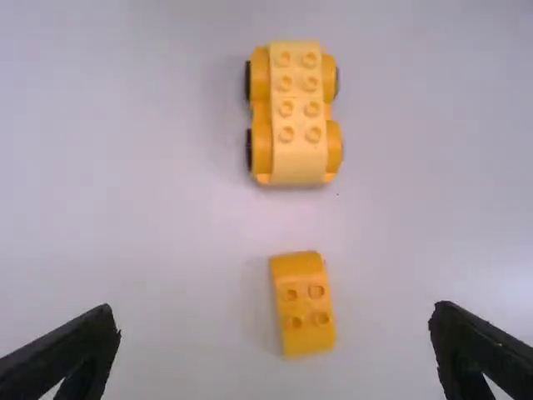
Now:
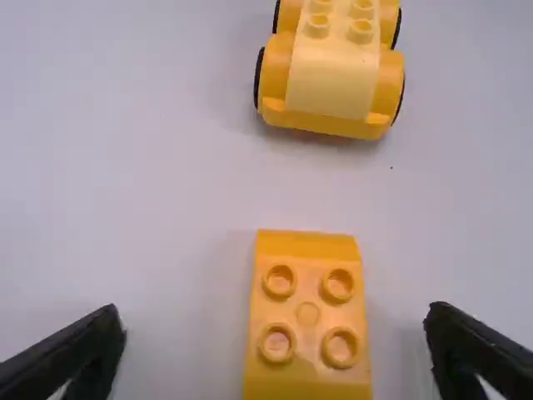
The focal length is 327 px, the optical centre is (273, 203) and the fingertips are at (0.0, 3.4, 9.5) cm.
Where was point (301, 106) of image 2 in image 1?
[282, 180]
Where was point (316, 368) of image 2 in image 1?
[312, 328]
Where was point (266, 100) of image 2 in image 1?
[259, 175]
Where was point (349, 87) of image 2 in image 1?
[311, 169]
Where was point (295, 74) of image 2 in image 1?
[277, 163]
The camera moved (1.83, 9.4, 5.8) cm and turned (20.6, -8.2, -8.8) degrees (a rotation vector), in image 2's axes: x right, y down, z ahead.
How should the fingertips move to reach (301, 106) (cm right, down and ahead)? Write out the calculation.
In image 1: (282, 180)
Lens distortion: small
Corrected for the turn = (282, 180) rotated by (-20.6, 8.2, 8.8) degrees = (325, 306)
Parallax in y = 306 - 106 = 200 px
Pixels from centre = 306 - 203 = 103 px
Depth = (focal length · move down - pixels from centre · move ahead) / parallax = (327 · 9.4 - 103 · 5.8) / 200 = (3073.8 - 597.4) / 200 = 2476.4 / 200 = 12.4 cm
Right of the camera = (x - centre x) · depth / focal length = (301 - 273) · 12.4 / 327 = 1.1 cm
Down from the camera = (y - centre y) · depth / focal length = (106 - 203) · 12.4 / 327 = -3.7 cm
From the fingertips = (right, down, depth) - fingertips = (1.1, -3.7, 12.4) - (0.0, 3.4, 9.5) = (1.1, -7.1, 2.9) cm
Is that point where the fingertips would close? no
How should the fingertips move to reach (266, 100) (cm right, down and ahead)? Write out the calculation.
In image 1: (259, 175)
Lens distortion: small
Corrected for the turn = (259, 175) rotated by (-20.6, 8.2, 8.8) degrees = (302, 297)
Parallax in y = 297 - 100 = 197 px
Pixels from centre = 297 - 203 = 94 px
Depth = (focal length · move down - pixels from centre · move ahead) / parallax = (327 · 9.4 - 94 · 5.8) / 197 = (3073.8 - 545.2) / 197 = 2528.6 / 197 = 12.8 cm
Right of the camera = (x - centre x) · depth / focal length = (266 - 273) · 12.8 / 327 = -0.3 cm
Down from the camera = (y - centre y) · depth / focal length = (100 - 203) · 12.8 / 327 = -4.0 cm
From the fingertips = (right, down, depth) - fingertips = (-0.3, -4.0, 12.8) - (0.0, 3.4, 9.5) = (-0.3, -7.4, 3.3) cm
Is that point where the fingertips would close? no
